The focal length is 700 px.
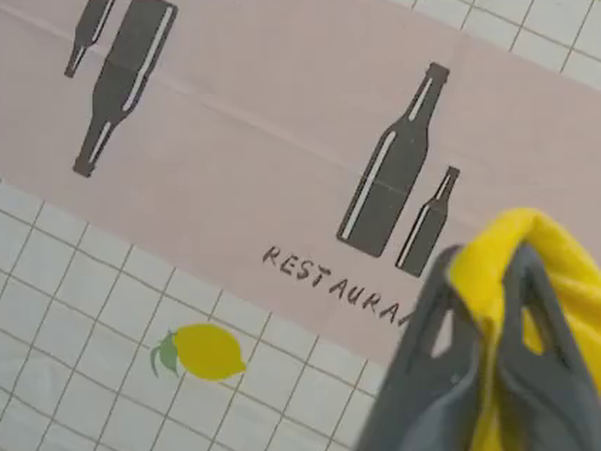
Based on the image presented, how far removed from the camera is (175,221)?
26.94 inches

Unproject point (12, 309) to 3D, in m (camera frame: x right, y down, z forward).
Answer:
(-0.267, 0.079, 0.733)

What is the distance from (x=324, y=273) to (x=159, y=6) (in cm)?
29.6

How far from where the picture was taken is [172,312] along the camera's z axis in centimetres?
68.4

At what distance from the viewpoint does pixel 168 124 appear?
27.10 inches

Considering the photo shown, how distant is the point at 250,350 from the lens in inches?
26.01

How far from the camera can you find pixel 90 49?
0.713 m

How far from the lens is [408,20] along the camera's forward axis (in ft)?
2.042

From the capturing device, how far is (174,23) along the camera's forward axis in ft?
2.258

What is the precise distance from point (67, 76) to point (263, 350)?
1.055 feet

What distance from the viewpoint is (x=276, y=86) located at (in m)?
0.658

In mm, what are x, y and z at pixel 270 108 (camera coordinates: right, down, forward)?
(-25, -108, 659)

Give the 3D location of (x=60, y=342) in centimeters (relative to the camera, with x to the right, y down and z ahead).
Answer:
(-22.0, 10.9, 71.7)

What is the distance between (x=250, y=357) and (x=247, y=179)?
16.3cm

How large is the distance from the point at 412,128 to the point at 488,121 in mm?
68

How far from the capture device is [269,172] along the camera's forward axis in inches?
25.91

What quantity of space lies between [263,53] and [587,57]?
0.968 feet

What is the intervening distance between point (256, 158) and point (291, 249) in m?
0.090
